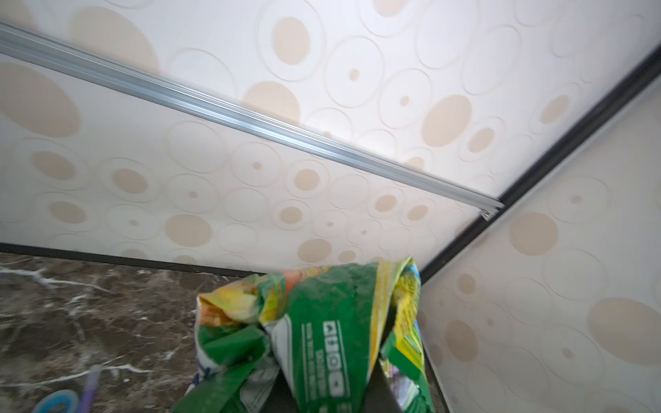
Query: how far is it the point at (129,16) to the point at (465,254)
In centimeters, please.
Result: 92 cm
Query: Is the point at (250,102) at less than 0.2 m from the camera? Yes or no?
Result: no
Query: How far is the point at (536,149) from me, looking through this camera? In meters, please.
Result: 0.57 m
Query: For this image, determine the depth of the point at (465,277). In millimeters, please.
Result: 728 mm
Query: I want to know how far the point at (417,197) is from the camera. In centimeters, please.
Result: 61 cm
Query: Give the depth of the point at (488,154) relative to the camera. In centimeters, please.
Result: 55 cm
